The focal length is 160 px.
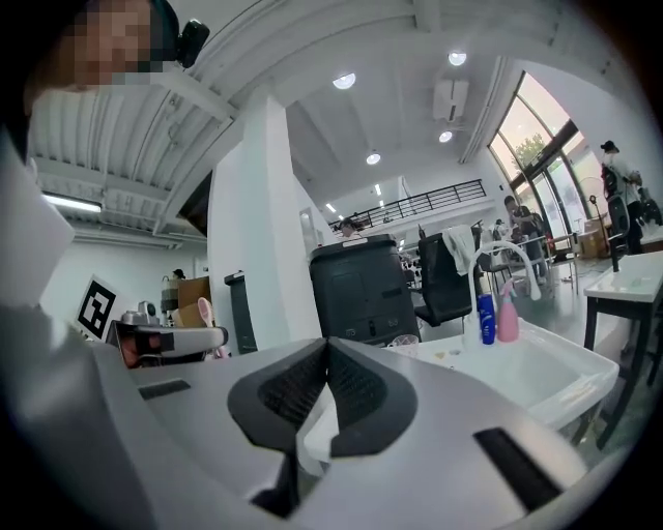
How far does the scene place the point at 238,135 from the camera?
43.91 inches

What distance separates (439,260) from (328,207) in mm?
6459

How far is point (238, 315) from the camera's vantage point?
1.00 m

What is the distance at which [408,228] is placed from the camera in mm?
5374

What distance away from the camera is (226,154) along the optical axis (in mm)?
1287

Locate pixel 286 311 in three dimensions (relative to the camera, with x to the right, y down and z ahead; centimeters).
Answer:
(-17.3, 18.6, 56.2)

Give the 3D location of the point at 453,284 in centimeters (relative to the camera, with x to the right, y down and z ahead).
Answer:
(82.9, 15.4, 91.6)

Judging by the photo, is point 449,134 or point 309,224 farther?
point 449,134

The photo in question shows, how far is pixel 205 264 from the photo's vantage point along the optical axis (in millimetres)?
3136

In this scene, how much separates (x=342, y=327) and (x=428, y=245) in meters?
0.73

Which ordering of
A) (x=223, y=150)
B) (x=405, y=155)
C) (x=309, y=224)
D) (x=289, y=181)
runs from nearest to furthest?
1. (x=289, y=181)
2. (x=223, y=150)
3. (x=309, y=224)
4. (x=405, y=155)

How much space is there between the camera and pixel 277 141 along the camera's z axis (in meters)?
0.78

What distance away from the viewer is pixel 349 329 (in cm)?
78.2

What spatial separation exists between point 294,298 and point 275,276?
123 mm

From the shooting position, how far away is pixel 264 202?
63.6cm

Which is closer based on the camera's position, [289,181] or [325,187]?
[289,181]

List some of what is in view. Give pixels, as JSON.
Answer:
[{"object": "cup", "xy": [403, 341]}]

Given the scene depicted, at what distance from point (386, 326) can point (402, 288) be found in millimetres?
226
